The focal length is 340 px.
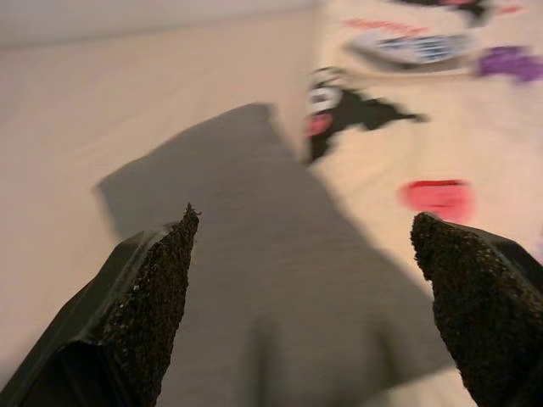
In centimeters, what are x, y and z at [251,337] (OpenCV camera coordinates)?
(-1.3, 9.7, 24.0)

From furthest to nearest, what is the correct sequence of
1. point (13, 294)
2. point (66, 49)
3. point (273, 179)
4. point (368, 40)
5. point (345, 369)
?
point (66, 49), point (368, 40), point (13, 294), point (273, 179), point (345, 369)

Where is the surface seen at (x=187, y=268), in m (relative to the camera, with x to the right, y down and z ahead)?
(-0.024, 0.020, 0.098)

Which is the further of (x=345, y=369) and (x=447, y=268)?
(x=345, y=369)

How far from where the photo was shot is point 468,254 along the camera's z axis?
0.259 ft

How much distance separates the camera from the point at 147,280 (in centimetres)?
7.2

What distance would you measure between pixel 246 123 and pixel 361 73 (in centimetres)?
23.6

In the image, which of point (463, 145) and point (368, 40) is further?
point (368, 40)

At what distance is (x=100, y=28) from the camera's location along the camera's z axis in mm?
892

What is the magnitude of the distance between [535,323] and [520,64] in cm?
55.8

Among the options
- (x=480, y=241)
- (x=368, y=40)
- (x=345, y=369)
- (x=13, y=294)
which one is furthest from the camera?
(x=368, y=40)

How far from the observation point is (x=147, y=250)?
0.255ft

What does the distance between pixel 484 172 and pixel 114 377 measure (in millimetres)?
401

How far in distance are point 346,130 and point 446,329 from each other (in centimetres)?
39.5

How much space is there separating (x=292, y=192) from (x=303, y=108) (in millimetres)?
281

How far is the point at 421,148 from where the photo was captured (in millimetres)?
407

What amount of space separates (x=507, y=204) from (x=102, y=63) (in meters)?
0.857

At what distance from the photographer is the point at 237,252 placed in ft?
0.882

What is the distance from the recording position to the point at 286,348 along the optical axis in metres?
0.232

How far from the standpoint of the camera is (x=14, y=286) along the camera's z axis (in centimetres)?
41.5

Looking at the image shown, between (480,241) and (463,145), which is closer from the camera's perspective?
(480,241)

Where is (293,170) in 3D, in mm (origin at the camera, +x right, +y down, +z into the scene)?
(22, -26, 322)

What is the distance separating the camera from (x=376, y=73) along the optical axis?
524 millimetres
